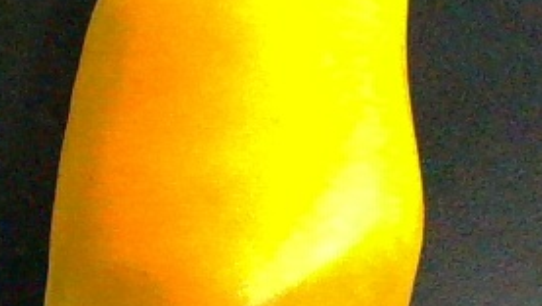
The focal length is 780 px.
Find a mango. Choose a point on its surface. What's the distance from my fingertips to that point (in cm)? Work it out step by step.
Where the fingertips would meet: at (222, 267), depth ≈ 10.0 cm
Mango: at (235, 210), depth ≈ 10.8 cm
Ahead = object depth - fingertip depth = 10.8 - 10.0 = 0.8 cm
Right of the fingertips ≈ 0.2 cm
Down from the fingertips ≈ -0.6 cm
Total distance = √(ahead² + right² + down²) = √(0.8² + 0.2² + (-0.6)²) = 1.0 cm
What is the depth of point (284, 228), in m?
0.107
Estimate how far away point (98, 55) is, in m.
0.131
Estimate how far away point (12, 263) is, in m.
0.155
